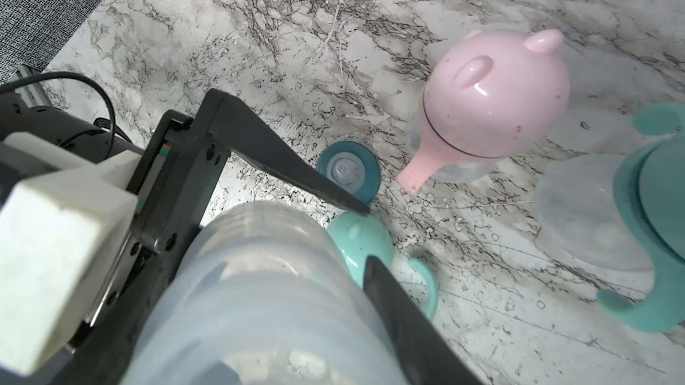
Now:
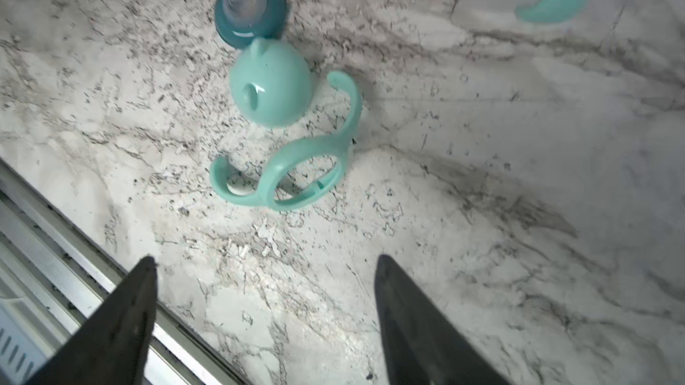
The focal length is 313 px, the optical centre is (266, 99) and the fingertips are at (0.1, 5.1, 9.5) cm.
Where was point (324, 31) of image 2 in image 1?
[411, 212]
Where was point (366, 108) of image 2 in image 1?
[441, 299]
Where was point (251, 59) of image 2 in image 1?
[348, 238]
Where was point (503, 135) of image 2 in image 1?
[576, 377]
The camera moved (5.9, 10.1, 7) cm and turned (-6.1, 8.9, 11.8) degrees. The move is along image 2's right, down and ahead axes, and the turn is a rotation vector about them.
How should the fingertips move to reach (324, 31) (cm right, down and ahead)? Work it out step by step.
Match in image 1: (411, 212)
Lens distortion: small, but non-square pixels can throw off triangulation
Estimated depth ≈ 27.6 cm
Right of the camera ≈ 5.2 cm
Down from the camera ≈ -5.6 cm
From the fingertips = (right, down, depth) − fingertips = (5.2, -5.6, 27.6) − (0.1, 5.1, 9.5) = (5.1, -10.7, 18.1) cm
Between the fingers? no
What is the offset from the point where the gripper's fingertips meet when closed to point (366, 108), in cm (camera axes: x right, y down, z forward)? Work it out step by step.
Match in image 1: (441, 299)
Lens distortion: small, but non-square pixels can throw off triangulation
Estimated depth ≈ 25.8 cm
Right of the camera = (x − centre x) × depth ÷ focal length = (366 − 266) × 25.8 ÷ 313 = 8.2 cm
Down from the camera = (y − centre y) × depth ÷ focal length = (108 − 99) × 25.8 ÷ 313 = 0.7 cm
From the fingertips = (right, down, depth) − fingertips = (8.2, 0.7, 25.8) − (0.1, 5.1, 9.5) = (8.1, -4.4, 16.3) cm
Between the fingers? no
